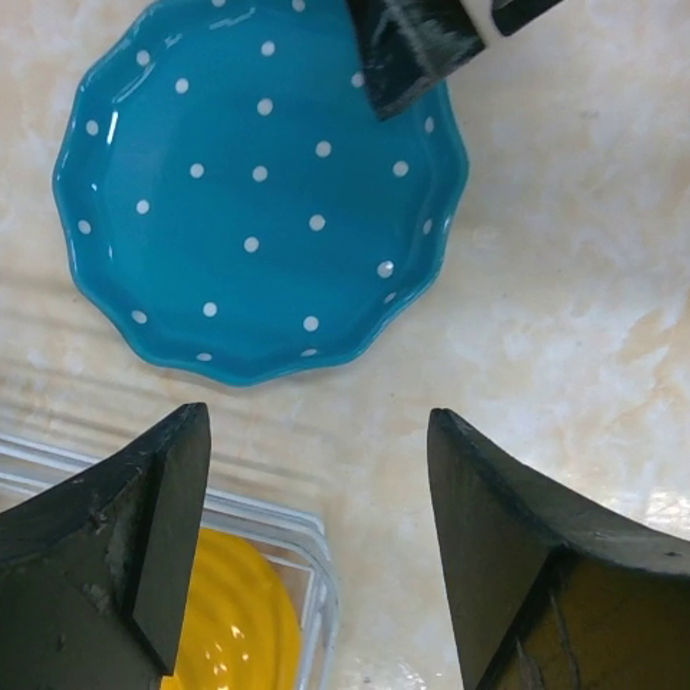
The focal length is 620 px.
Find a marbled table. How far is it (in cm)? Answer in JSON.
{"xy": [614, 288], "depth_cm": 28.4}
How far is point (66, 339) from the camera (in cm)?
33.0
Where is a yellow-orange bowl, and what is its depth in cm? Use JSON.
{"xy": [233, 618], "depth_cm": 25.5}
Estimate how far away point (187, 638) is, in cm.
24.5
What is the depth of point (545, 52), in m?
0.293
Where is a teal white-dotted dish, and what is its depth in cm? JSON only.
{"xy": [255, 187], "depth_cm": 30.6}
